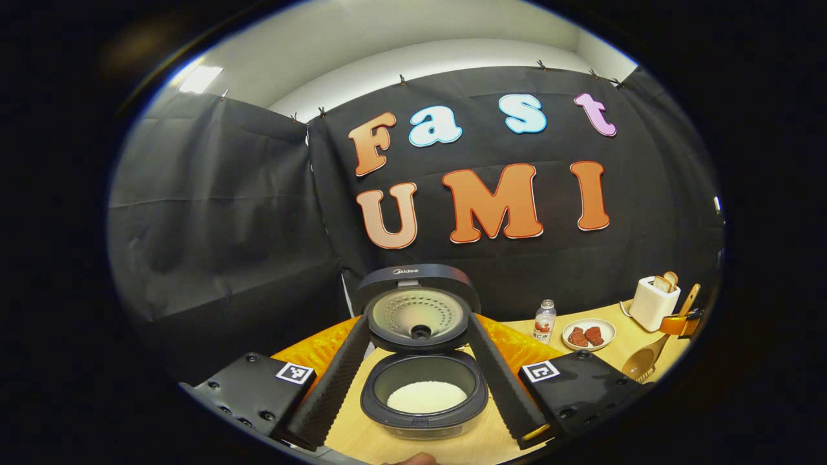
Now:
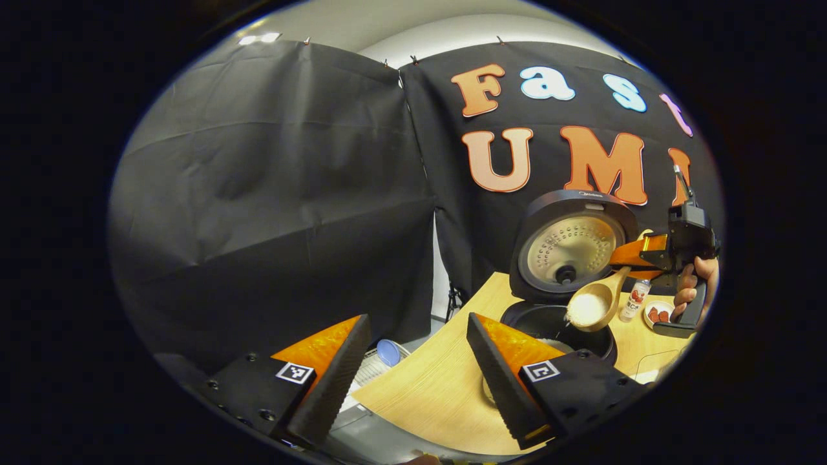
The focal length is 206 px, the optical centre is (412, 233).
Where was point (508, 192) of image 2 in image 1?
[401, 248]
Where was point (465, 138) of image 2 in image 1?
[359, 198]
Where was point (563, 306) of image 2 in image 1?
[433, 360]
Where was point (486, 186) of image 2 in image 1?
[382, 245]
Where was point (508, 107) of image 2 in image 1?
[395, 161]
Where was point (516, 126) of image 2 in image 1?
[401, 181]
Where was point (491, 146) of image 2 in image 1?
[381, 205]
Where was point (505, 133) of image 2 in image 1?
[392, 190]
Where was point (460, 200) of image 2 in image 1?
[364, 257]
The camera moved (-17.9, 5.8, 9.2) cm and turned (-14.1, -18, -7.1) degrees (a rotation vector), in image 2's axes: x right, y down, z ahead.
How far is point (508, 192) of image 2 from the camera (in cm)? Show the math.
Same point in image 1: (401, 248)
Lens distortion: too large to triangulate
Estimated depth ~ 83.8 cm
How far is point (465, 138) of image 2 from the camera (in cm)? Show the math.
Same point in image 1: (359, 198)
Lens distortion: too large to triangulate
Estimated depth ~ 91.1 cm
